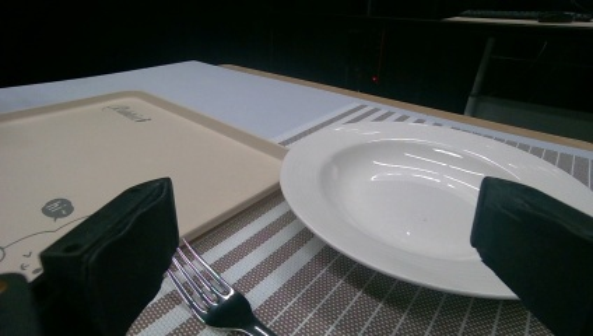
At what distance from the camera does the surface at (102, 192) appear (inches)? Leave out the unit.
10
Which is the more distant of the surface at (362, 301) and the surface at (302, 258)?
surface at (302, 258)
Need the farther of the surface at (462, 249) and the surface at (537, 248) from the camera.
surface at (462, 249)
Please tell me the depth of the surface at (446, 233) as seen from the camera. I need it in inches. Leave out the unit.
8
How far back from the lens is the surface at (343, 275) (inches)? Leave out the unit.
7
